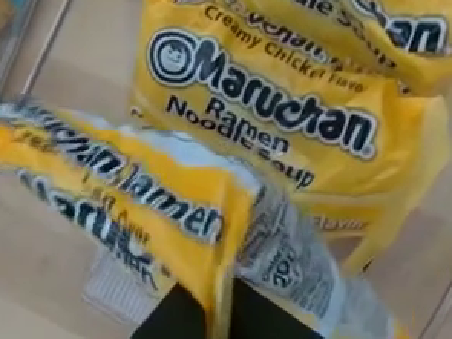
If the gripper drifted off the round logo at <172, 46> and ended up over the yellow Maruchan noodle packet at <417, 11>, which way did it drift, left or right?

right

In image terms, which way, left or right, should the gripper shift to go from the round logo over to the yellow Maruchan noodle packet at <417, 11>?

right

